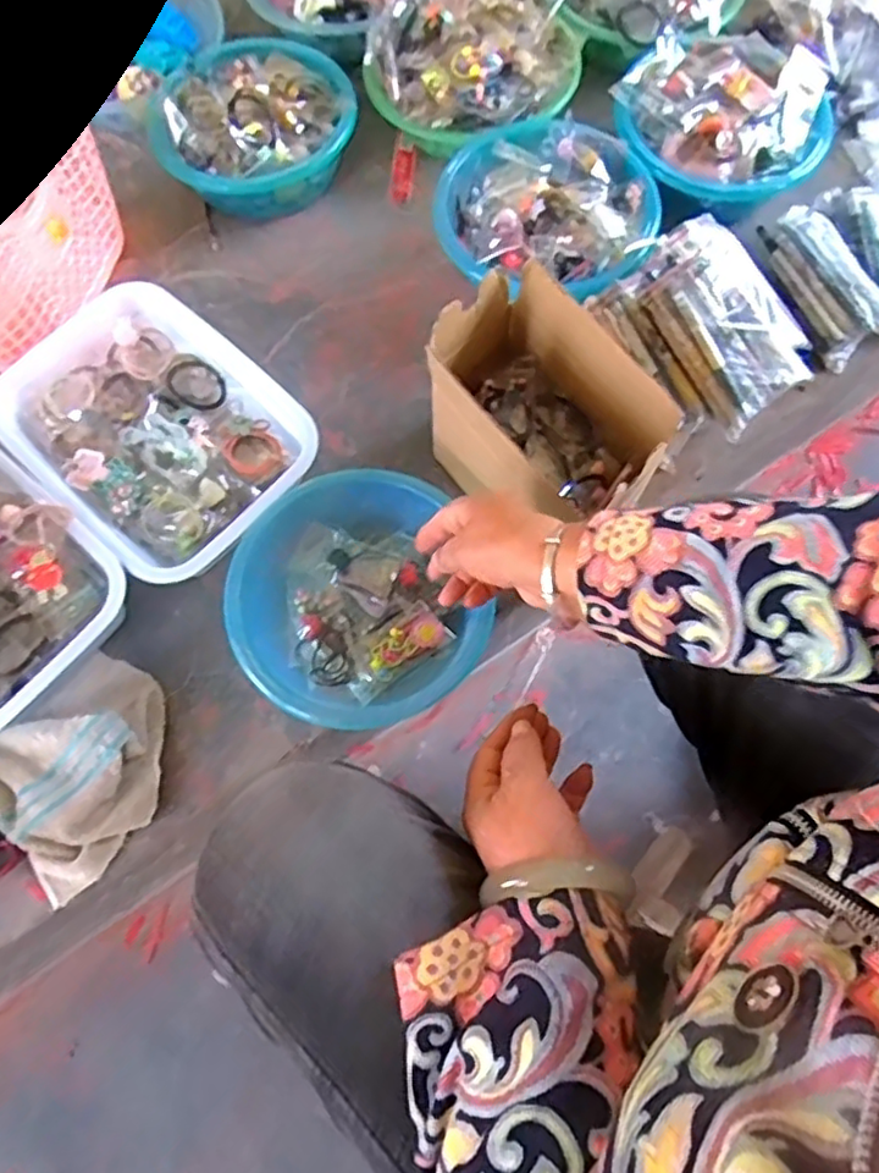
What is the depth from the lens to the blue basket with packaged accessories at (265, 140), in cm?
82.1
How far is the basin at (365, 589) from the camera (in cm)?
64.9
